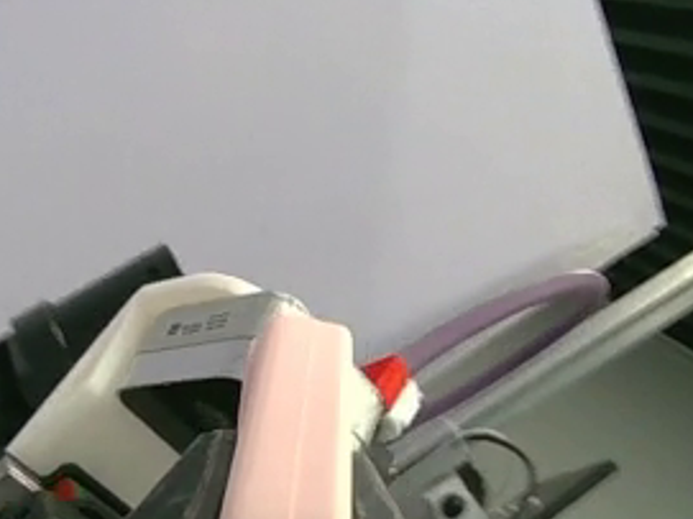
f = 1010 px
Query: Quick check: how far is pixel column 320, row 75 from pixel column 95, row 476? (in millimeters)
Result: 663 millimeters
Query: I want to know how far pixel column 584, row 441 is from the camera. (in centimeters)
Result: 331.1 centimeters
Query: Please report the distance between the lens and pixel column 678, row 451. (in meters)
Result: 3.196 meters
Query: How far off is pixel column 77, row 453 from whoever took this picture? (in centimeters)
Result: 22.9 centimeters
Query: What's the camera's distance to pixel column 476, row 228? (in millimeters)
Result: 963 millimeters
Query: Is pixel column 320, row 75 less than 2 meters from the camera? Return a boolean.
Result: True
